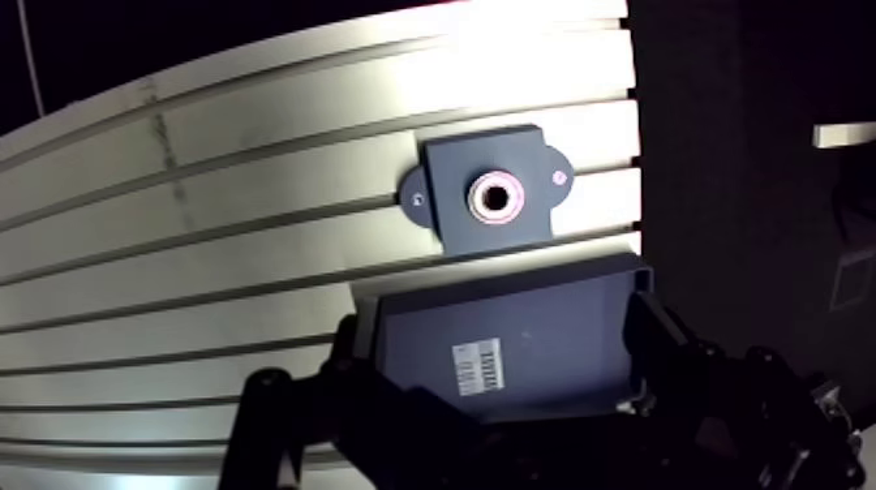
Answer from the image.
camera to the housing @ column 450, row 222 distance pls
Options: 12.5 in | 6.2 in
12.5 in

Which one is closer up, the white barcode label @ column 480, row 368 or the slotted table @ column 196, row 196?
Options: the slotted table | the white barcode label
the slotted table

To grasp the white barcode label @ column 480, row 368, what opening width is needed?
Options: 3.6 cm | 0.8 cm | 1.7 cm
3.6 cm

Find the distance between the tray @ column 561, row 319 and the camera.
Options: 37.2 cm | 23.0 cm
37.2 cm

